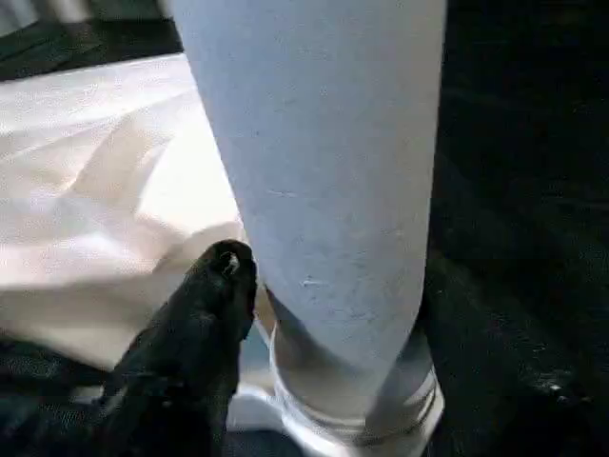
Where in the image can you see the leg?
[324, 171]

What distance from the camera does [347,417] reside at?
0.103m
